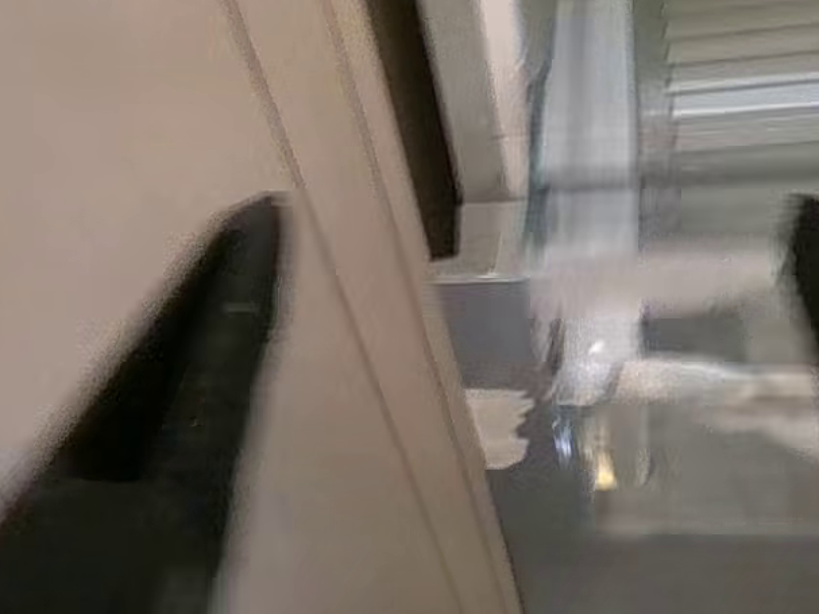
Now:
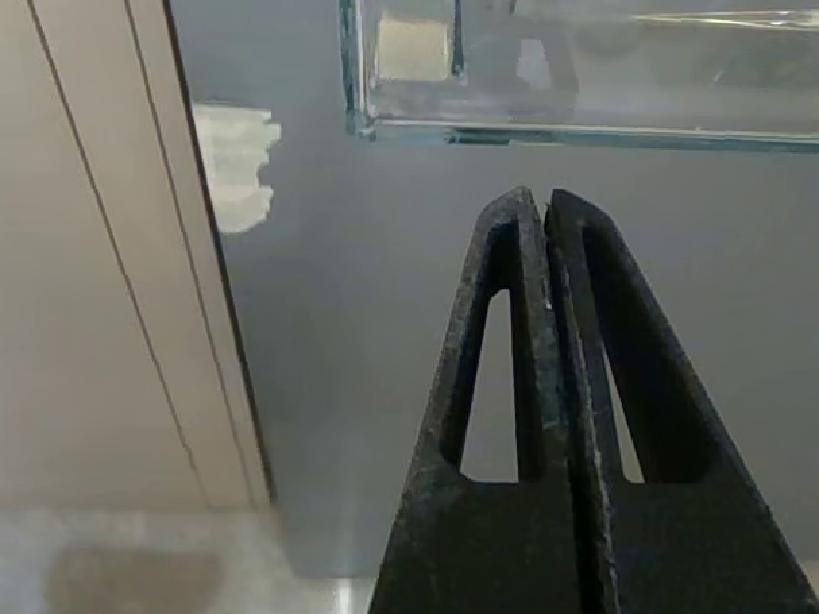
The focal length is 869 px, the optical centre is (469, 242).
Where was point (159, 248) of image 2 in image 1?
[434, 449]
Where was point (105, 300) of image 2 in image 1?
[392, 485]
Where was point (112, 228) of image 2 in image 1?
[398, 436]
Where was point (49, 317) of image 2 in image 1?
[348, 497]
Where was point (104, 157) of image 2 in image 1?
[392, 388]
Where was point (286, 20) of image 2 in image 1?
[533, 338]
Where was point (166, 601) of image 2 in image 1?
out of view
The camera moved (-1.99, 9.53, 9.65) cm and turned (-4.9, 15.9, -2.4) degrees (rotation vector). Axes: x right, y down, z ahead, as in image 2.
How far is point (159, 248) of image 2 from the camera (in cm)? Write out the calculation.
In image 1: (434, 449)
Lens distortion: small
With the camera's turn undone = (434, 449) rotated by (4.9, -15.9, 2.4) degrees = (178, 373)
Parallax in y = 373 - 248 = 125 px
Pixels from centre = 373 - 242 = 131 px
Depth = (focal length * move down - pixels from centre * move ahead) / parallax = (869 * 9.53 - 131 * 9.65) / 125 = (8281.57 - 1264.15) / 125 = 7017.42 / 125 = 56.1 cm
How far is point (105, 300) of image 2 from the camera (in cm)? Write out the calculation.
In image 1: (392, 485)
Lens distortion: small
With the camera's turn undone = (392, 485) rotated by (4.9, -15.9, 2.4) degrees = (131, 411)
Parallax in y = 411 - 300 = 111 px
Pixels from centre = 411 - 242 = 169 px
Depth = (focal length * move down - pixels from centre * move ahead) / parallax = (869 * 9.53 - 169 * 9.65) / 111 = (8281.57 - 1630.85) / 111 = 6650.72 / 111 = 59.9 cm
